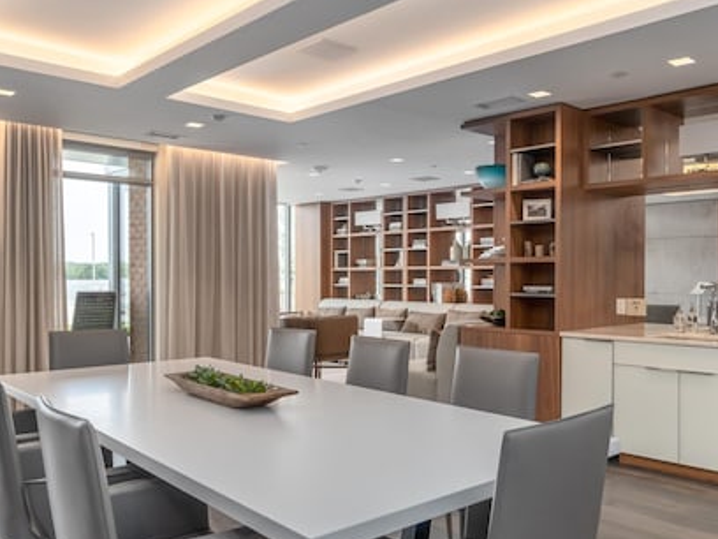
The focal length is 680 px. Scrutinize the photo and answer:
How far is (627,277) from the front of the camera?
214 inches

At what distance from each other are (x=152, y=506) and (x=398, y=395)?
4.10ft

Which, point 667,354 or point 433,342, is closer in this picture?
point 667,354

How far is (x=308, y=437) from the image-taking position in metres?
2.15

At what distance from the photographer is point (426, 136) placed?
19.8 feet

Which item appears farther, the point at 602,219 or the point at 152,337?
the point at 152,337

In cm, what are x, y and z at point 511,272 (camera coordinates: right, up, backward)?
(115, -2, -514)

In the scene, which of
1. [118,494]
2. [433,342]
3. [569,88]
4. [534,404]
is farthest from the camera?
[433,342]

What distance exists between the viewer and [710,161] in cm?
443

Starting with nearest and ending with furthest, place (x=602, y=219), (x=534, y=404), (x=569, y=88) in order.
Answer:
1. (x=534, y=404)
2. (x=569, y=88)
3. (x=602, y=219)

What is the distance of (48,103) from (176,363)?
91.5 inches

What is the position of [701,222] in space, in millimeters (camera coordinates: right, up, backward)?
(3155, 427, -6216)

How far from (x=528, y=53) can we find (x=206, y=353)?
14.5ft

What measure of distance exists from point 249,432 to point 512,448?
1099mm

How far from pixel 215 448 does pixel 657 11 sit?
2792 millimetres

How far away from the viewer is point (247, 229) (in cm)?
719

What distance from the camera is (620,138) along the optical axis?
16.7 feet

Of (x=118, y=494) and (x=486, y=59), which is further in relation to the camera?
(x=486, y=59)

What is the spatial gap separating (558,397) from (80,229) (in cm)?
438

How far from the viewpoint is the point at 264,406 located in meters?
2.67

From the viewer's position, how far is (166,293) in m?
6.60

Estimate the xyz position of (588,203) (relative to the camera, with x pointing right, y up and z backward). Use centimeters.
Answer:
(171, 49, -505)

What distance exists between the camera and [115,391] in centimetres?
301
